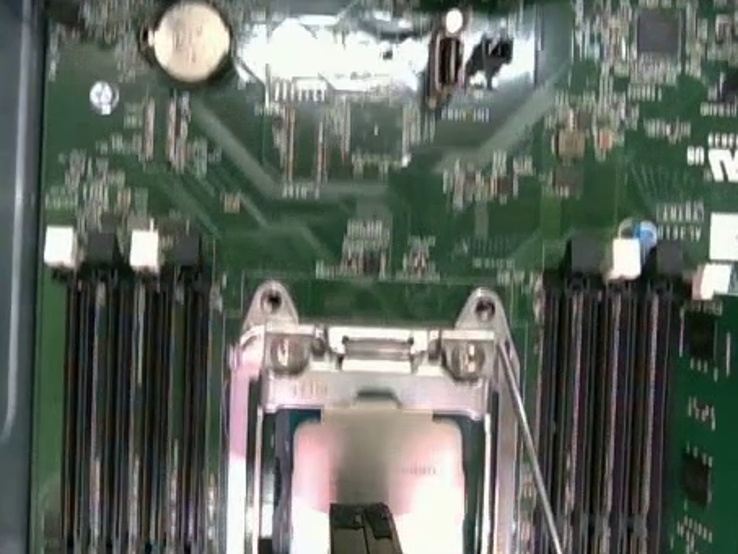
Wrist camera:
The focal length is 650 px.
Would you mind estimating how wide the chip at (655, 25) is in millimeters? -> I'd estimate 11 millimeters.
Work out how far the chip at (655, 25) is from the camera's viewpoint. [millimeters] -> 170 millimeters or so.
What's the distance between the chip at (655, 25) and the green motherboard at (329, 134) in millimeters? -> Roughly 91 millimeters in a straight line.
